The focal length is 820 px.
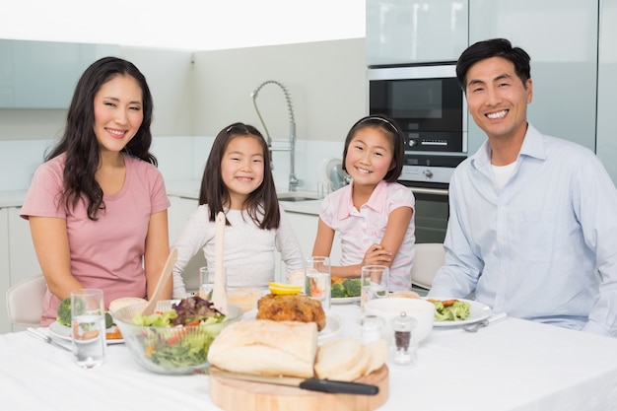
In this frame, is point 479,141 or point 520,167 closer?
point 520,167

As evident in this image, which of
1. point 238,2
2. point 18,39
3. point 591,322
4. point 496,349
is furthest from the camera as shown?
point 238,2

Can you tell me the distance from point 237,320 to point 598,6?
2.11m

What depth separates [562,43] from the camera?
10.4 feet

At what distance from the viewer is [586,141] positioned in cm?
311

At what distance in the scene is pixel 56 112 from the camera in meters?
5.03

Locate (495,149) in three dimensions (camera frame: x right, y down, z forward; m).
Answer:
(0.57, -0.17, 2.50)

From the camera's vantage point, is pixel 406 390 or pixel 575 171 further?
pixel 575 171

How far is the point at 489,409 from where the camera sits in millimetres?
1344

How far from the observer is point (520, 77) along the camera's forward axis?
2.46 metres

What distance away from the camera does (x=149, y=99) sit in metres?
2.55

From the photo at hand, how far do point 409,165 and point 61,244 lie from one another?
190cm

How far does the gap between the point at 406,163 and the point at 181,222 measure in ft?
5.41

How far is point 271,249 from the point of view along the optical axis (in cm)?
273

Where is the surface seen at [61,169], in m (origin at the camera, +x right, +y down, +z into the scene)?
(-0.72, -0.11, 2.39)

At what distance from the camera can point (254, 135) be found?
9.03ft

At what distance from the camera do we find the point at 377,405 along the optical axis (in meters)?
1.35

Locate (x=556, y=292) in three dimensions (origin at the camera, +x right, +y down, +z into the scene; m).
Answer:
(0.71, 0.25, 2.33)

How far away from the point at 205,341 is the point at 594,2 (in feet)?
7.33

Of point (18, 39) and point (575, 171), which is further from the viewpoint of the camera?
point (18, 39)

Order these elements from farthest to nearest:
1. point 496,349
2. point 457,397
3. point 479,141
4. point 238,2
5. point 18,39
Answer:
point 238,2 → point 18,39 → point 479,141 → point 496,349 → point 457,397

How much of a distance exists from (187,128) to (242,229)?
308cm

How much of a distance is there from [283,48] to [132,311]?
11.4 ft
